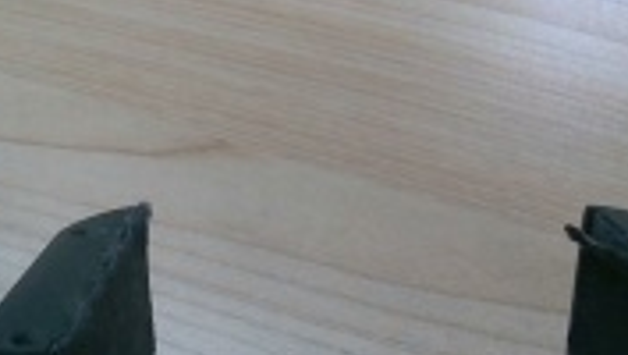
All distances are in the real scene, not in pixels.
### What distance separates pixel <26, 303> from pixel <565, 79>?
127 mm

### How far back is pixel <565, 79> relative to pixel <26, 303>, as seen by the camera?
92 mm

### Length of the straight line joining pixel <90, 133> and pixel <115, 200>?
18 mm

### Give the 3D distance separating pixel <498, 126> and pixel <221, 1>.
70 mm

### Taking 100 mm as the threshold, is pixel <90, 133> beyond it from the camera? Answer yes or no.
yes

### Do you think pixel <221, 1> or pixel <115, 200> is closer to the camera?
pixel <115, 200>

